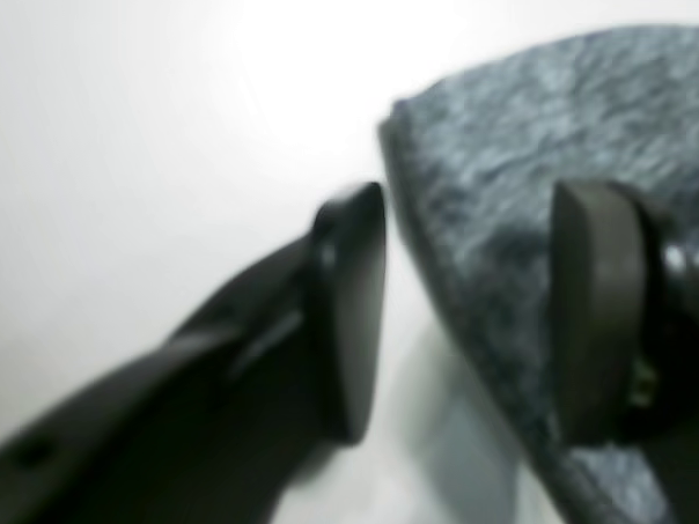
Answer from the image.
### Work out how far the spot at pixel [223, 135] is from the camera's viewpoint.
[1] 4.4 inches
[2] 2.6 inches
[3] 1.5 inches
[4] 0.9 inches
[1] 4.4 inches

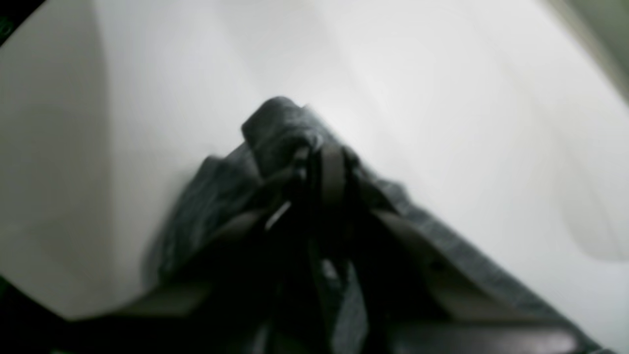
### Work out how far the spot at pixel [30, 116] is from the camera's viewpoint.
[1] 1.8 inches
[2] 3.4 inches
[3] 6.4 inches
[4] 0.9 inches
[3] 6.4 inches

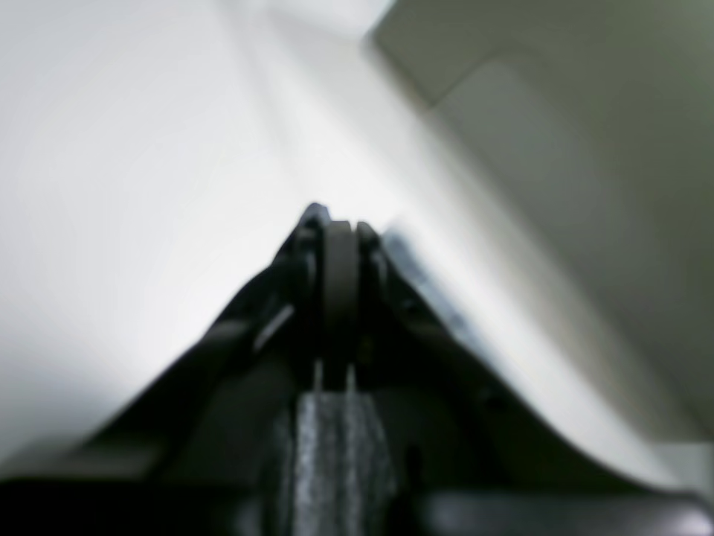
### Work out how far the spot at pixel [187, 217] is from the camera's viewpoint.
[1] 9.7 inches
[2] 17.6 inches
[1] 9.7 inches

